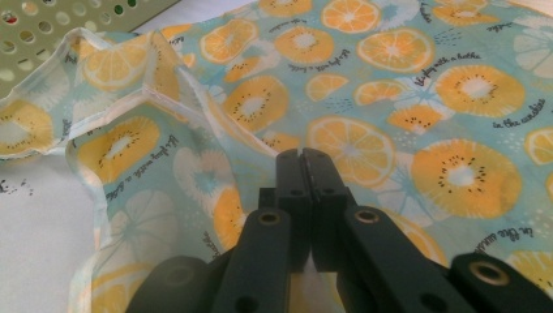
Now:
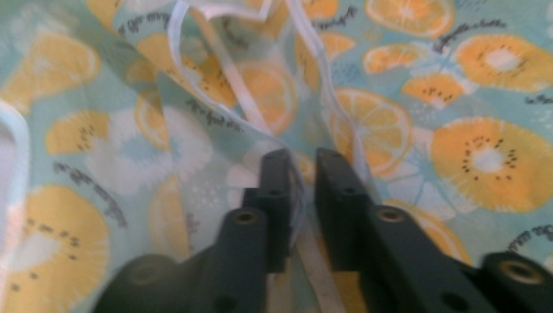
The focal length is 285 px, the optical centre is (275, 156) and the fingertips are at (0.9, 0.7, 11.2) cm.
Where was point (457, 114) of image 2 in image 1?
[435, 137]
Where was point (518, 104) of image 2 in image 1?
[487, 128]
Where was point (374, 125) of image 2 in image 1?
[365, 149]
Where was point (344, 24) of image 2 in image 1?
[339, 64]
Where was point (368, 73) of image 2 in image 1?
[359, 105]
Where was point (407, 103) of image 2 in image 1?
[391, 132]
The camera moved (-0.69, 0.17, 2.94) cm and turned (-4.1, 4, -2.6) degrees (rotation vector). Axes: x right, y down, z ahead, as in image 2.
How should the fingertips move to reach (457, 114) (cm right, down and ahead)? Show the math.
In image 1: (435, 137)
Lens distortion: small
Without the rotation = (435, 137) rotated by (4.1, -4, 2.6) degrees = (412, 124)
Disparity in x = 412 - 457 = -45 px
Pixels from centre = 412 - 275 = 137 px
Depth = (focal length × move right - pixels from centre × move ahead) / disparity = (285 × (-0.69) - 137 × 2.94) / (-45) = (-196.65 - 402.78) / (-45) = -599.43 / (-45) = 13.3 cm
Right of the camera = (x - centre x) × depth / focal length = (457 - 275) × 13.3 / 285 = 8.5 cm
Down from the camera = (y - centre y) × depth / focal length = (114 - 156) × 13.3 / 285 = -2.0 cm
From the fingertips = (right, down, depth) - fingertips = (8.5, -2.0, 13.3) - (0.9, 0.7, 11.2) = (7.6, -2.7, 2.1) cm
Would the fingertips close on that exact spot? no
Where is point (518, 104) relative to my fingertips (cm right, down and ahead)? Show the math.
In image 1: (487, 128)
Lens distortion: small
Without the rotation = (487, 128) rotated by (4.1, -4, 2.6) degrees = (461, 118)
Disparity in x = 461 - 518 = -57 px
Pixels from centre = 461 - 275 = 186 px
Depth = (focal length × move right - pixels from centre × move ahead) / disparity = (285 × (-0.69) - 186 × 2.94) / (-57) = (-196.65 - 546.84) / (-57) = -743.49 / (-57) = 13.0 cm
Right of the camera = (x - centre x) × depth / focal length = (518 - 275) × 13.0 / 285 = 11.1 cm
Down from the camera = (y - centre y) × depth / focal length = (104 - 156) × 13.0 / 285 = -2.4 cm
From the fingertips = (right, down, depth) - fingertips = (11.1, -2.4, 13.0) - (0.9, 0.7, 11.2) = (10.2, -3.1, 1.8) cm
Would the fingertips close on that exact spot? no
